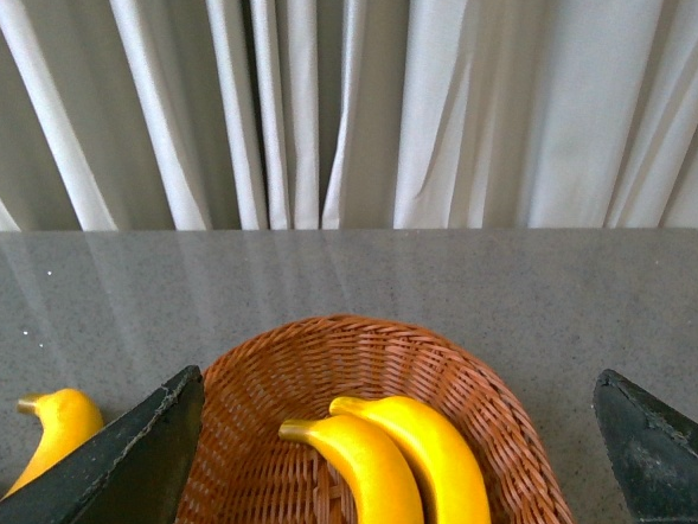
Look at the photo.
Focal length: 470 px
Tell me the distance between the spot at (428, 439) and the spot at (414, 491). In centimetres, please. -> 3.5 centimetres
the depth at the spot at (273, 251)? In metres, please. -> 0.598 metres
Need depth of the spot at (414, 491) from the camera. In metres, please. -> 0.268 metres
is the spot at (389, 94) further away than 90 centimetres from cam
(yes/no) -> No
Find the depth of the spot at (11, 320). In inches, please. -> 19.5 inches
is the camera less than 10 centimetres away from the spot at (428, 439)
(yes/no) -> No
